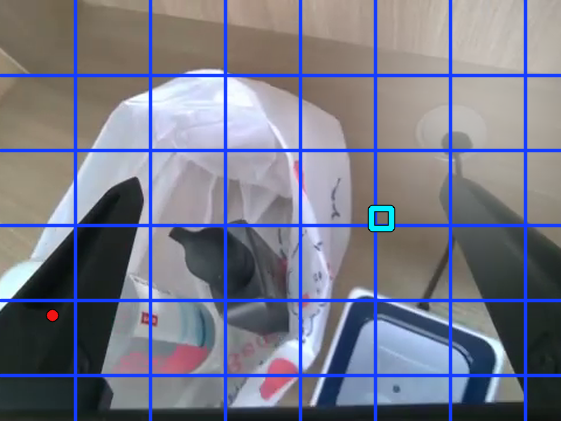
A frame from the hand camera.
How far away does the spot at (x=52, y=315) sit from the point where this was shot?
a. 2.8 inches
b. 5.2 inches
a. 2.8 inches
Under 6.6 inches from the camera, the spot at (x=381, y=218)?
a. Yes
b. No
b. No
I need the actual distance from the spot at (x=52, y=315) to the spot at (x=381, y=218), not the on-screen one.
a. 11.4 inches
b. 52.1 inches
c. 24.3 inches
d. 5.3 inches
a. 11.4 inches
